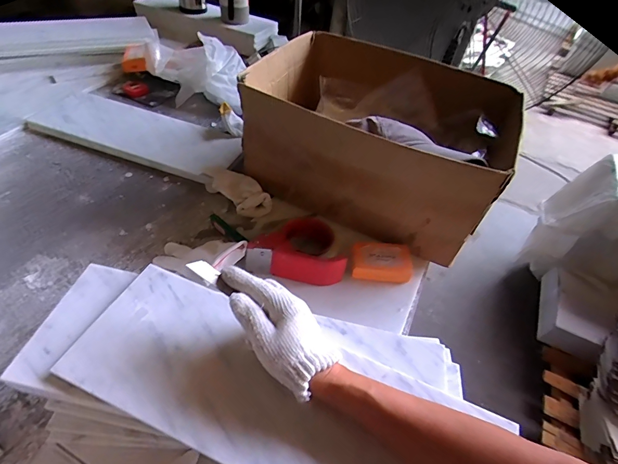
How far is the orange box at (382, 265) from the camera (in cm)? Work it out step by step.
Edges: (352, 260), (413, 265)
True size ~ 9.8 cm
Size in pixels = sqrt((413 - 352)**2 + (265 - 260)**2) = 61 px
Focal length ~ 360 px
Depth = focal length * true size / size in pixels = 360 * 9.8 / 61 = 57.8 cm
